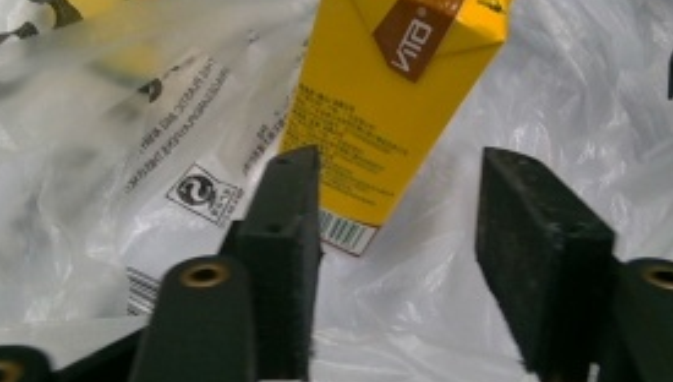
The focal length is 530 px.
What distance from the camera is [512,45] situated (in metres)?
0.263

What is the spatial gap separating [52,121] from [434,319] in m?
0.140

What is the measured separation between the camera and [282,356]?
8.1 cm

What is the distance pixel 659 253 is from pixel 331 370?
0.158m

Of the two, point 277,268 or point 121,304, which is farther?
point 121,304

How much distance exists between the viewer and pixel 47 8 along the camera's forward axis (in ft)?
0.522

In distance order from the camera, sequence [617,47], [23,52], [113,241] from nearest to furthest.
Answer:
1. [23,52]
2. [113,241]
3. [617,47]

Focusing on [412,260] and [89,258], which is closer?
[89,258]

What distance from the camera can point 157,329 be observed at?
0.064 m

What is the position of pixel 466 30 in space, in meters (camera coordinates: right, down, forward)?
(0.027, -0.034, 0.110)

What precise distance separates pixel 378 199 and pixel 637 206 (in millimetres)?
146

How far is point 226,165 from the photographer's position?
0.630 ft

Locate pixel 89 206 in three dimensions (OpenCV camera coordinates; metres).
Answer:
(-0.080, 0.005, 0.173)

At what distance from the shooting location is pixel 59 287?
164 mm

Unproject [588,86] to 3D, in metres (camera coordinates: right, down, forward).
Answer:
(0.129, -0.053, 0.268)

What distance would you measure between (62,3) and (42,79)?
0.026 meters

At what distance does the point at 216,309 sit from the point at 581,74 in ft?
0.845

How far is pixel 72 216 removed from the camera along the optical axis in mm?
169

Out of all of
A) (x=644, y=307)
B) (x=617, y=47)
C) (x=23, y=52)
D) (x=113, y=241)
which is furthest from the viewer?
(x=617, y=47)

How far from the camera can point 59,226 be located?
166 mm

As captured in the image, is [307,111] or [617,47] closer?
[307,111]

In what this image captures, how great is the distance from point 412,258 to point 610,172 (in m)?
0.116

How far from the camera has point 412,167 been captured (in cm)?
14.7
